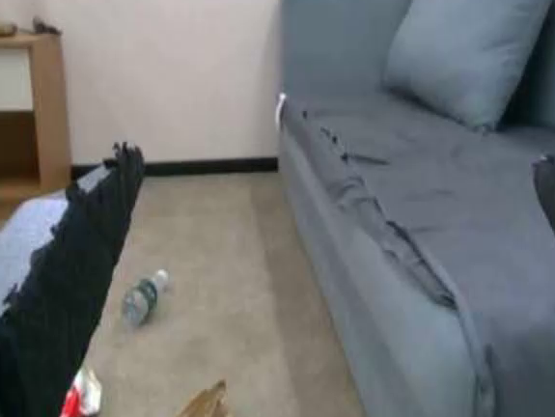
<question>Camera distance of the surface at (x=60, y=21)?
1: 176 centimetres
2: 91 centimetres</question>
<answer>1: 176 centimetres</answer>
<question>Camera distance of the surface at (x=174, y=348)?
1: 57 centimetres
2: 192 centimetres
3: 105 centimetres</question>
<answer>3: 105 centimetres</answer>
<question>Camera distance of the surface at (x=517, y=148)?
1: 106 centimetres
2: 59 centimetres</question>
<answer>1: 106 centimetres</answer>
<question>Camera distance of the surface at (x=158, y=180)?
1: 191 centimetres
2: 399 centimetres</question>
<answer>1: 191 centimetres</answer>
